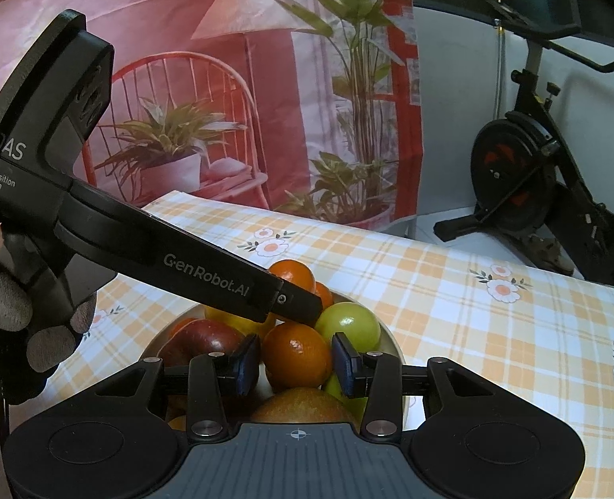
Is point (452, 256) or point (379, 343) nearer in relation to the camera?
point (379, 343)

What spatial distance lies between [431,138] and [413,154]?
0.42 m

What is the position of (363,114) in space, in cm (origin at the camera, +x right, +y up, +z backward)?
(15.2, 36.3, -72.9)

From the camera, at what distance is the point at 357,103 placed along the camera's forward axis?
2.315ft

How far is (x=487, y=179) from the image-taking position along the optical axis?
1078mm

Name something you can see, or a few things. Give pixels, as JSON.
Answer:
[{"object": "exercise bike", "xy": [547, 161]}]

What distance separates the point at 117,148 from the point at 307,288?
584 mm

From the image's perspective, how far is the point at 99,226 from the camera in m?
0.07

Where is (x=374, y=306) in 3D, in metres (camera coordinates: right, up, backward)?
(0.060, -0.051, -0.258)

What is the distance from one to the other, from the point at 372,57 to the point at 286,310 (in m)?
0.77

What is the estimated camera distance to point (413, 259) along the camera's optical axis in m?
0.31

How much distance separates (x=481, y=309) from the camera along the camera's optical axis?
0.23 metres

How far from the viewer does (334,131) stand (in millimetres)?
724

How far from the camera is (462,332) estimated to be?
0.22 metres

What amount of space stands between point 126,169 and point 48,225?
60.3 cm

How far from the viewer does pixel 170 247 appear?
0.08 m

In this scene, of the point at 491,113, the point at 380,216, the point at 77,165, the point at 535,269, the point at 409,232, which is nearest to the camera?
the point at 535,269

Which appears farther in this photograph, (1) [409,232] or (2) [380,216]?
(1) [409,232]
